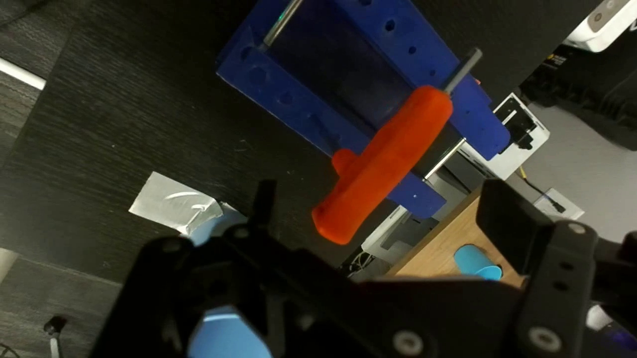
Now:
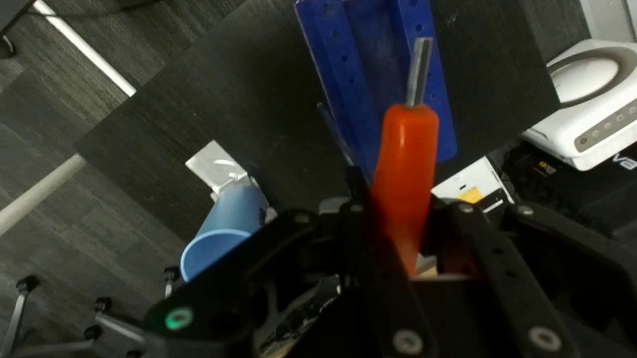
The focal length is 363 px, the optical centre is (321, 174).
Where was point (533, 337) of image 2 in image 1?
on the gripper
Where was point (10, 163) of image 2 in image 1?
out of view
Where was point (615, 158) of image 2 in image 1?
[632, 27]
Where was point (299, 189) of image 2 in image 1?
[289, 196]
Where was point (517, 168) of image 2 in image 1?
hidden
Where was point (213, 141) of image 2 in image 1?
[153, 173]
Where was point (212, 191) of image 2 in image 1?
[178, 232]
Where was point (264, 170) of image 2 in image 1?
[235, 187]
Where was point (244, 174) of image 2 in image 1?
[211, 201]
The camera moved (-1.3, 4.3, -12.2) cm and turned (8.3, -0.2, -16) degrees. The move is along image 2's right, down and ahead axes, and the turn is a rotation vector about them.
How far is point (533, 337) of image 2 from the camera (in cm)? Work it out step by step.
In image 1: it moves with the camera, so can't triangulate
Depth ≈ 7.2 cm
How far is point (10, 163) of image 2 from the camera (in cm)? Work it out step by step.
In image 1: out of view, so can't triangulate
Depth ≈ 138.7 cm
